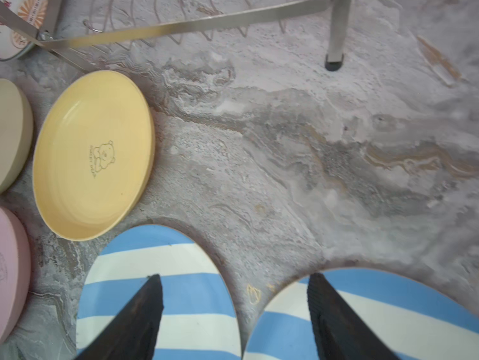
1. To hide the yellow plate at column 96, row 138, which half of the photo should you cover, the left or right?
left
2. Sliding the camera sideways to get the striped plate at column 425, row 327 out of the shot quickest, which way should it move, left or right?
left
